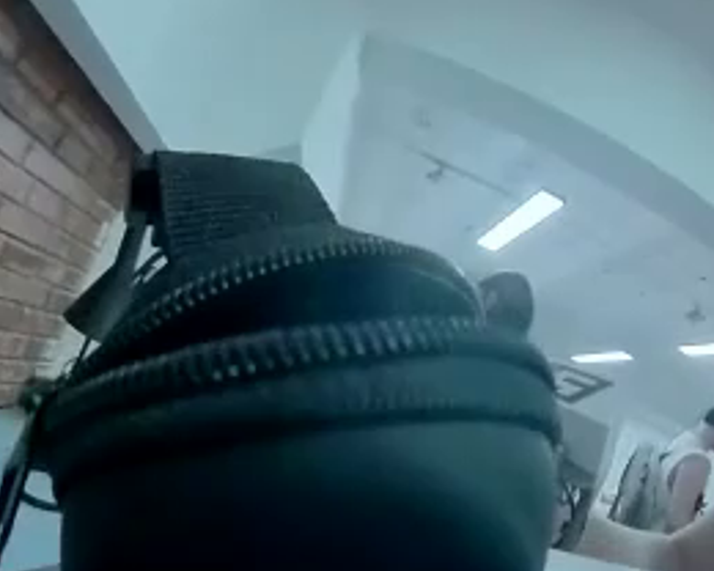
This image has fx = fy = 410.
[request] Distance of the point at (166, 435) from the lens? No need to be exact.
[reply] 0.06 m, roughly.
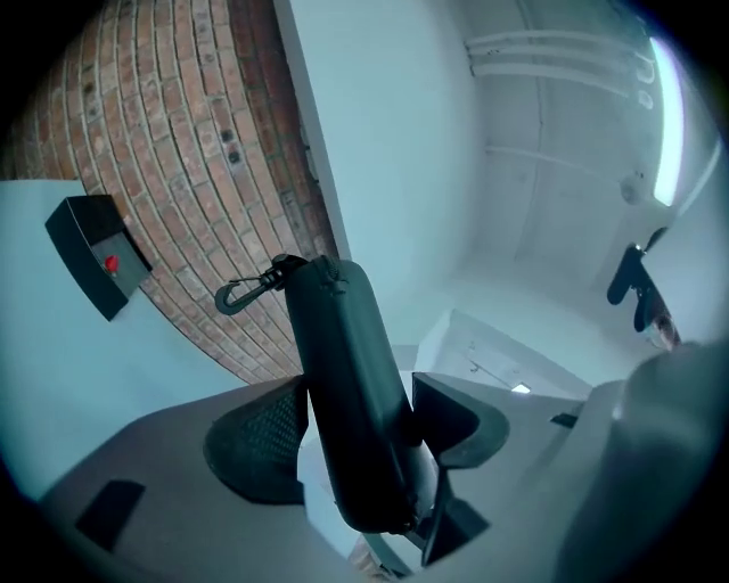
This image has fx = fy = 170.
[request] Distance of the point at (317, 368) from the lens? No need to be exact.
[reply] 0.08 m, roughly.
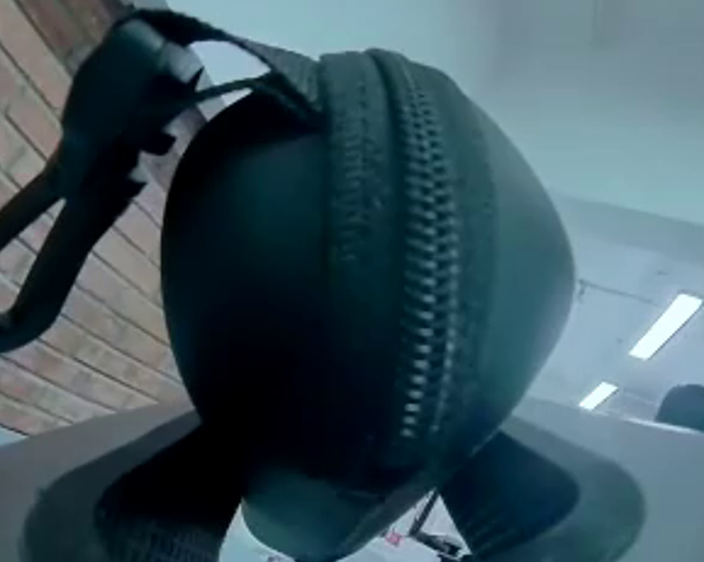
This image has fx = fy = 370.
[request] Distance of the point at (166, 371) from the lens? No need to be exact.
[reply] 0.78 m, roughly.
